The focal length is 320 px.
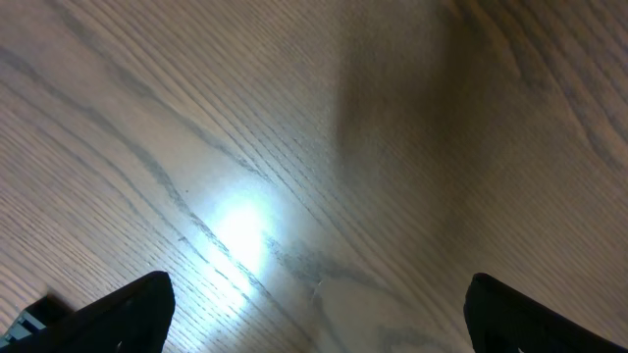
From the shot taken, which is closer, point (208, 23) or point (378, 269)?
point (208, 23)

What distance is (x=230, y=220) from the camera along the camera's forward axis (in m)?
0.255

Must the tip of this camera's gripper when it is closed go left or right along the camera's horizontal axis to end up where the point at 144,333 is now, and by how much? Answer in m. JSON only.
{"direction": "left", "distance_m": 0.044}

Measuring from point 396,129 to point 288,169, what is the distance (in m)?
0.088

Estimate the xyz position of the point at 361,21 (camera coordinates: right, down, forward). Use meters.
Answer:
(0.033, -0.114, 0.231)

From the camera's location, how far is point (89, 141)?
0.249 metres

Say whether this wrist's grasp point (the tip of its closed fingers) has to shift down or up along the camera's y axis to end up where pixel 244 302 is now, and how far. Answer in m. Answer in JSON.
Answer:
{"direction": "down", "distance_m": 0.071}

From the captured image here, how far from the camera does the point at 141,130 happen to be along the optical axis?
0.247 metres

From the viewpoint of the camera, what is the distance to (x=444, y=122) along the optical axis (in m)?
0.240

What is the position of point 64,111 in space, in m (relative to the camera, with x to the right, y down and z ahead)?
(-0.198, -0.052, 0.247)

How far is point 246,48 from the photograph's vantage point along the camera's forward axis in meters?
0.236

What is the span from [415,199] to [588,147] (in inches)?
5.35

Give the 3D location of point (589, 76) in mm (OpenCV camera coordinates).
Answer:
(201, -74, 233)

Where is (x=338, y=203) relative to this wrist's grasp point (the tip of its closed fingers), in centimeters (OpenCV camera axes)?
(1.8, -1.3, 15.5)

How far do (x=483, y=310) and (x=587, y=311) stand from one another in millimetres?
259

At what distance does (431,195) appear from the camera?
0.814 feet

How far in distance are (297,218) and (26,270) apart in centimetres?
23.6

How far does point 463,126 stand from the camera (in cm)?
24.0

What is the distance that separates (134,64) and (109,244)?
14.7cm

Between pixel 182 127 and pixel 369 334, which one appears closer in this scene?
pixel 182 127

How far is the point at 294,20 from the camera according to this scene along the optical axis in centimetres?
23.2

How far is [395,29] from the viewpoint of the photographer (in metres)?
0.231

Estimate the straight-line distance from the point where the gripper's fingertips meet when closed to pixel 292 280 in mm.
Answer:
175

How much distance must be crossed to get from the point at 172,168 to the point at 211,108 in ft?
0.187
